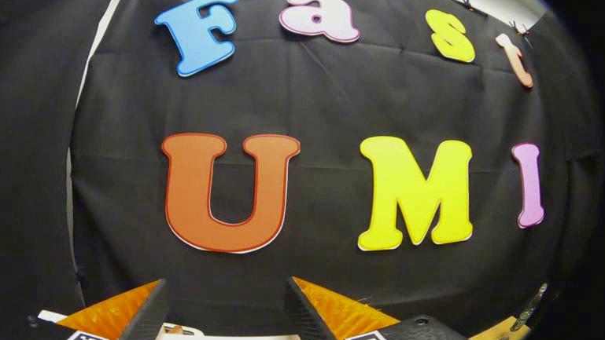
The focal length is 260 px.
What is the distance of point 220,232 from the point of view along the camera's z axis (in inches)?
16.61

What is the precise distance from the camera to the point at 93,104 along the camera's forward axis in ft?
1.378

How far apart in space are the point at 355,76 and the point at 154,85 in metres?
0.444

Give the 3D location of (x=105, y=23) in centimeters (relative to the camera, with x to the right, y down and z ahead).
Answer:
(-57.2, -54.8, 47.4)

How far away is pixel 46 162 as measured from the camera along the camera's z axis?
0.332 m

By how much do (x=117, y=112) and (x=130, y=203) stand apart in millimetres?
240

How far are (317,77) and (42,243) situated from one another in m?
0.737

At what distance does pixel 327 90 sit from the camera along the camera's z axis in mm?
487

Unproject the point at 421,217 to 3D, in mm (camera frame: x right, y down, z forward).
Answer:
(245, 105, 461)

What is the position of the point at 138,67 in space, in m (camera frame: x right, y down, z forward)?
(-0.377, -0.289, 0.463)

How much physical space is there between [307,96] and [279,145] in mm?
130

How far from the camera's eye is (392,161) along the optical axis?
475 millimetres

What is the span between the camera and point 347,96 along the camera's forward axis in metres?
0.488

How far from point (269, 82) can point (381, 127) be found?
0.245 m

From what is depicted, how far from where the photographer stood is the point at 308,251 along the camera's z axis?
0.432 m

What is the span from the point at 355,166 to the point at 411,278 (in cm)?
28.6

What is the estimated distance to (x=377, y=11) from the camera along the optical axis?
0.544 m

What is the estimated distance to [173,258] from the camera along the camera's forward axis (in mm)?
406
